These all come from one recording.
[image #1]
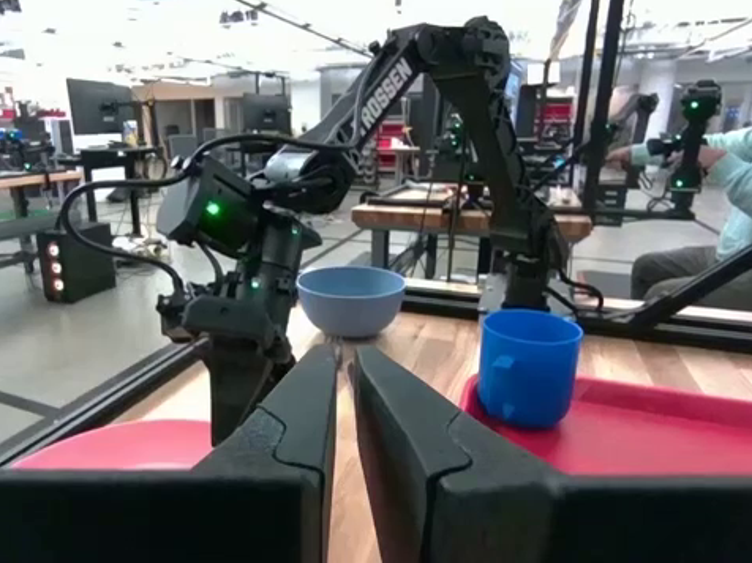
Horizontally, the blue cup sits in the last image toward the right.
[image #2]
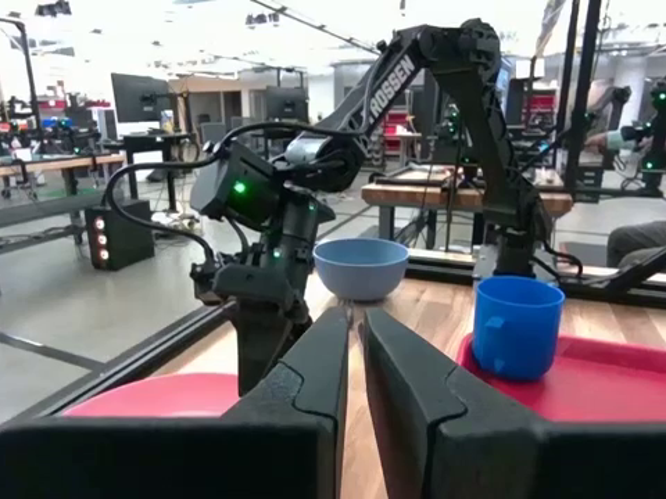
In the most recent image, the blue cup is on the right.
